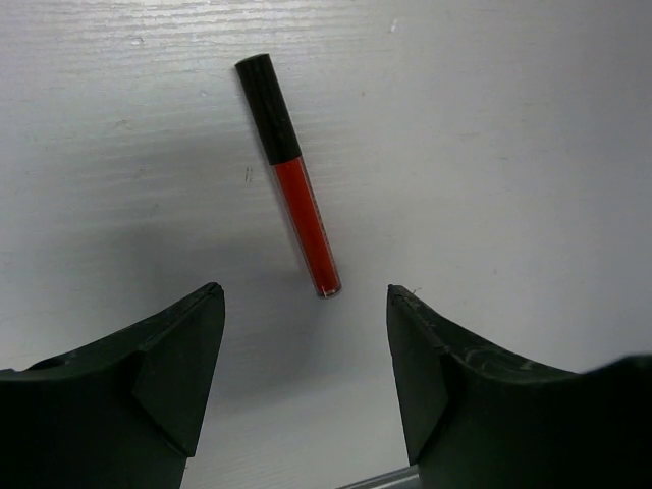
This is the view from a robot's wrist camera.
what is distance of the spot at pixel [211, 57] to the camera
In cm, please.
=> ~14.4 centimetres
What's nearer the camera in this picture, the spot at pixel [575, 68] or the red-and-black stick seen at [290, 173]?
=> the red-and-black stick seen at [290, 173]
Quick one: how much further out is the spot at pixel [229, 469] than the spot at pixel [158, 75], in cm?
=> ~7.6 centimetres
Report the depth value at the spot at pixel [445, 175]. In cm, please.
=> ~18.8 centimetres
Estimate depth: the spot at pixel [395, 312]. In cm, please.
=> ~12.8 centimetres
